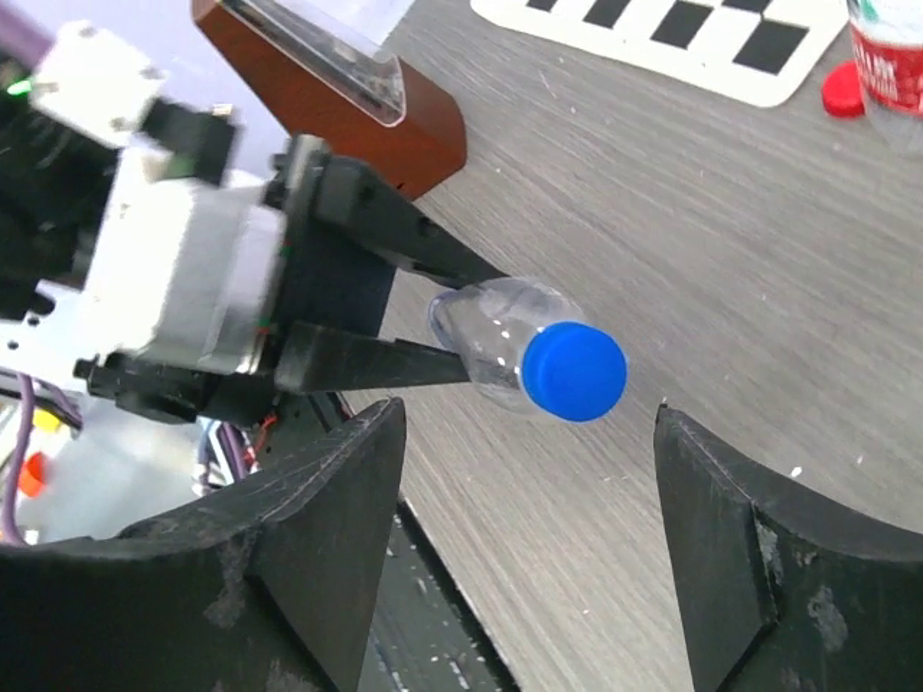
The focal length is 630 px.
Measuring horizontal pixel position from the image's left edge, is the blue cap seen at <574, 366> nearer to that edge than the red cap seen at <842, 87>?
yes
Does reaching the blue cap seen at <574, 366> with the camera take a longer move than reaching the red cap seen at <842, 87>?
no
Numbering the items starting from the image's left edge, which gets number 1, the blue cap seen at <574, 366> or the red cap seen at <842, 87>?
the blue cap
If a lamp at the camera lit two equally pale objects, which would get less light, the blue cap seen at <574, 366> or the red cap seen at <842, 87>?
the red cap
